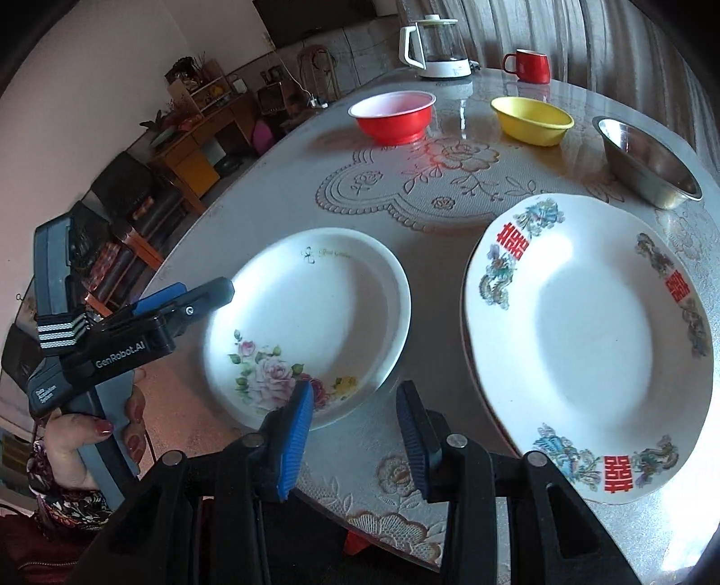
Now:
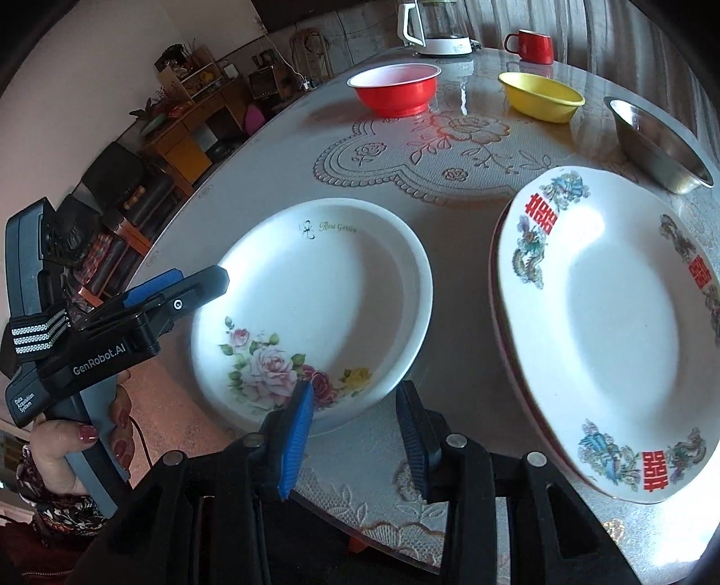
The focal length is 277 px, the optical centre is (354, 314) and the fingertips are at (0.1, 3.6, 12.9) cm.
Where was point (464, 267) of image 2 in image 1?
[444, 290]
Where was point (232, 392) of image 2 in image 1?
[239, 395]
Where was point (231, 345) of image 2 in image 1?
[239, 355]
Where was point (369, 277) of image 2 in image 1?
[360, 298]
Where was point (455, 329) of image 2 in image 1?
[432, 345]
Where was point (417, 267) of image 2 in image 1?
[399, 292]
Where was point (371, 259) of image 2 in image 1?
[362, 283]
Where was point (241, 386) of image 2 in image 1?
[247, 390]
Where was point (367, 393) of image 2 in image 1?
[354, 398]
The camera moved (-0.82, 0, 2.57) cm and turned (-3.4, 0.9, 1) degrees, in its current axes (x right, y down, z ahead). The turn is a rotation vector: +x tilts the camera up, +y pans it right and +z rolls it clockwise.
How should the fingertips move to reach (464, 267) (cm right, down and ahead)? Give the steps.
Match in image 1: (444, 290)
Lens distortion: too large to triangulate
Estimated depth ~ 16.1 cm
Right of the camera ~ 6.9 cm
Down from the camera ~ -2.9 cm
From the fingertips = (right, down, depth) - fingertips = (6.9, -2.9, 16.1) - (0.1, 3.6, 12.9) = (6.8, -6.5, 3.2) cm
Is that point where the fingertips would close? no
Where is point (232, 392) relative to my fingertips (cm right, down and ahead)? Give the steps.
Match in image 1: (239, 395)
Lens distortion: large, but it has little effect on this depth
With the camera's turn undone = (239, 395) rotated by (3.4, -0.9, -1) degrees = (237, 380)
Parallax in y = 380 - 392 = -12 px
Pixels from centre = 380 - 314 = 66 px
Depth = (focal length * move down - pixels from centre * move ahead) / parallax = (277 * 0 - 66 * 2.57) / (-12) = (0 - 169.62) / (-12) = -169.62 / (-12) = 14.1 cm
Right of the camera ~ -6.9 cm
Down from the camera ~ 4.5 cm
From the fingertips = (right, down, depth) - fingertips = (-6.9, 4.5, 14.1) - (0.1, 3.6, 12.9) = (-7.0, 0.9, 1.2) cm
Is that point where the fingertips would close? no
